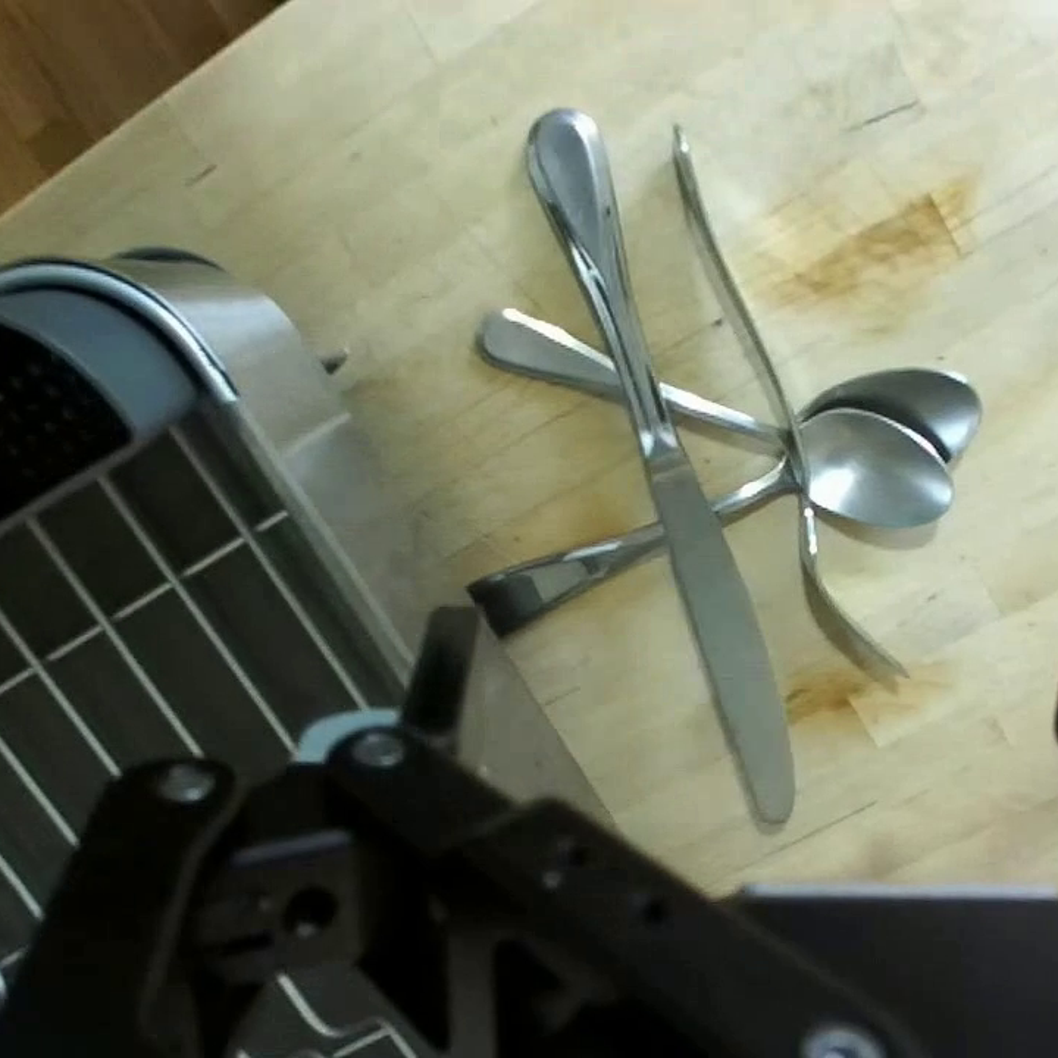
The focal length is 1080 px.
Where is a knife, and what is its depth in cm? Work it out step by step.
Position in the image: (566, 156)
Endpoints: (550, 111), (780, 822)
Size in pixels = √((780 − 550)² + (822 − 111)²) = 747 px
Physical size ≈ 26.5 cm
Distance = focal length × physical size / size in pixels = 1080 × 26.5 / 747 = 38.3 cm
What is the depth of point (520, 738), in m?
0.316
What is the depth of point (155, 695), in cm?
36.5
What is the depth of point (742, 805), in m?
0.406
